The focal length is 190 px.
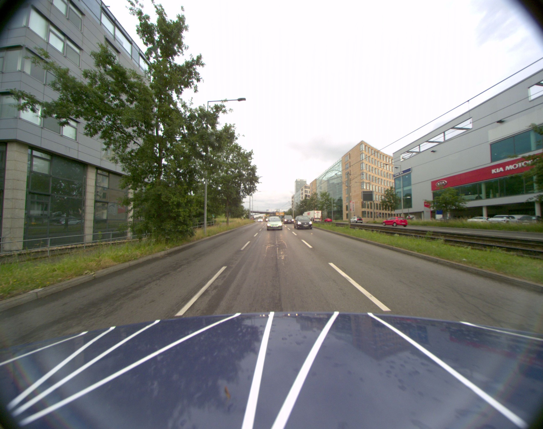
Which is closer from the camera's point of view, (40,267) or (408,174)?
(40,267)

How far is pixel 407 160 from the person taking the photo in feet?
156

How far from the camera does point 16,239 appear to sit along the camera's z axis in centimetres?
1328

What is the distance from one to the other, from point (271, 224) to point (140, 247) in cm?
1323

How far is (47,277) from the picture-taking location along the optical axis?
5041 millimetres

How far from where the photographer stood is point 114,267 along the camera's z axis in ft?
19.9

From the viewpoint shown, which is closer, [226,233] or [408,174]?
[226,233]

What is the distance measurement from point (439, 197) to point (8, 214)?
44.9 metres

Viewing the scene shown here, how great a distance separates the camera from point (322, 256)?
7635mm

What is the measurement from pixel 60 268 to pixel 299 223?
59.9 ft

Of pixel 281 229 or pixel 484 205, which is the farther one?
pixel 484 205

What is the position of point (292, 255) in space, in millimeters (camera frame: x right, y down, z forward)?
(829, 1634, 7967)

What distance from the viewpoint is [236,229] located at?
77.4 feet

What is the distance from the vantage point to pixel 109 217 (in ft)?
67.7

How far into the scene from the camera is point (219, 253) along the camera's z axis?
8.81m

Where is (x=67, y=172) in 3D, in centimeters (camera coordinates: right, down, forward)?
(-1791, -386, 1666)

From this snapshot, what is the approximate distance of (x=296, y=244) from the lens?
1072 centimetres

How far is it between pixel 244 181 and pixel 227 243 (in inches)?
547

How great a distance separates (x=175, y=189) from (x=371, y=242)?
36.6 ft

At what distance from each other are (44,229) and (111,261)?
15.2m

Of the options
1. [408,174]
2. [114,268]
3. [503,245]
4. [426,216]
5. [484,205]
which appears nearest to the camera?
[114,268]

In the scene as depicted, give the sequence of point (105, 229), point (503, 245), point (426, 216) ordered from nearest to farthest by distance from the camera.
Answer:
point (503, 245)
point (105, 229)
point (426, 216)

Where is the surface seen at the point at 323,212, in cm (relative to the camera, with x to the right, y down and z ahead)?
(1751, -146, 6599)
